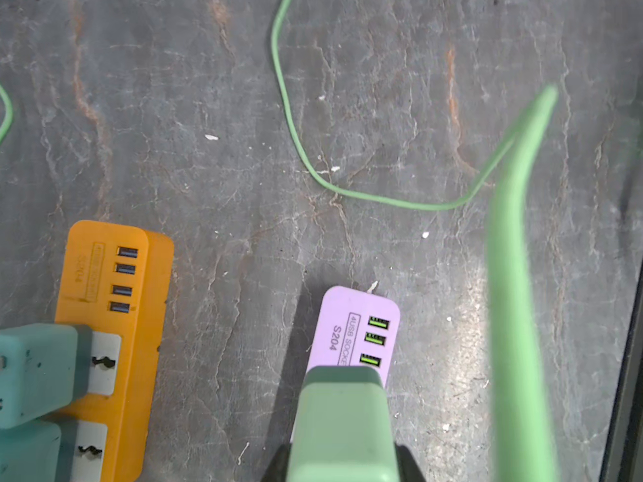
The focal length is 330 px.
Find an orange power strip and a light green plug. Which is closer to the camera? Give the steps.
Orange power strip: pixel (133, 289), depth ≈ 19.5 cm
Light green plug: pixel (343, 421), depth ≈ 8.4 cm
Depths: 8.4 < 19.5
Closer to the camera: light green plug
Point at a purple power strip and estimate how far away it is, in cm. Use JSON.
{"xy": [355, 324], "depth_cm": 19.8}
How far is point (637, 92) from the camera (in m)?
0.238
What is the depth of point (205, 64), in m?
0.231
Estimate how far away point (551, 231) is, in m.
0.234
